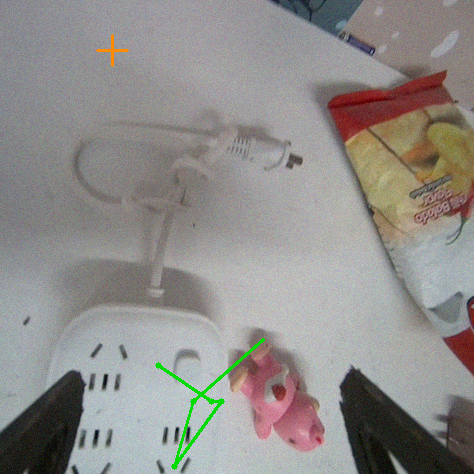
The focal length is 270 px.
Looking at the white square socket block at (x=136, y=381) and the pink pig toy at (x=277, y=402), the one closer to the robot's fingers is the white square socket block.
